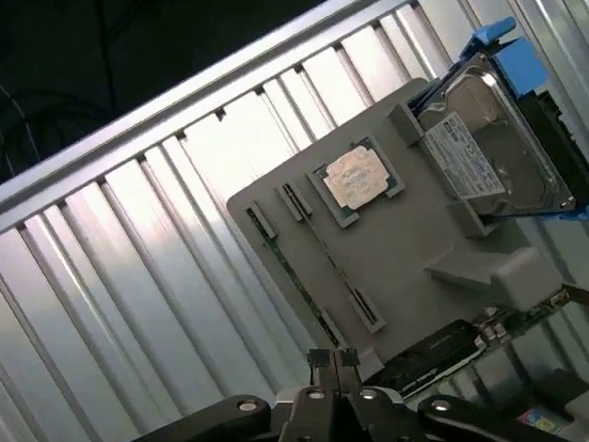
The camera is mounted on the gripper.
Straight-line distance, the thin ram at (296,277) to the blue bracket at (521,66)?
Answer:
0.224 meters.
From the camera, how far is the thin ram at (296,277)?
Answer:
0.356 meters.
For this image, determine the depth of the blue bracket at (521,66).
Answer:
0.211 meters.
i need the depth for the surface at (511,75)
Answer:
0.211 meters.
Measure the straight-line distance from the surface at (329,154) to the surface at (404,349).
Answer:
0.173 meters.
What distance separates the surface at (329,154) from the camera?
Answer:
0.360 meters.
